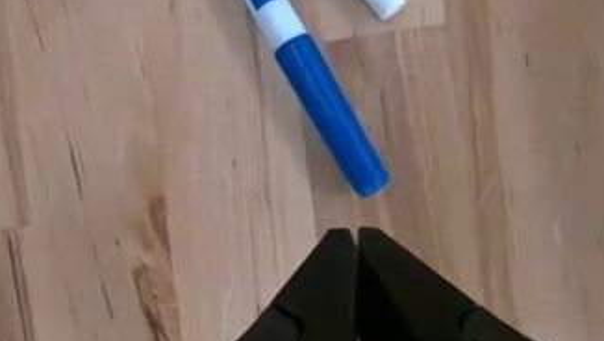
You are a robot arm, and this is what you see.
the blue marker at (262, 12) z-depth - 163 mm
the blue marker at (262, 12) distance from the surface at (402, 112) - 48 mm
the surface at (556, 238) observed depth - 164 mm
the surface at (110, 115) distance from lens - 181 mm
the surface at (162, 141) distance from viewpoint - 179 mm
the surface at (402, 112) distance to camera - 169 mm
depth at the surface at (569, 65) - 162 mm
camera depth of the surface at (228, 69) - 175 mm
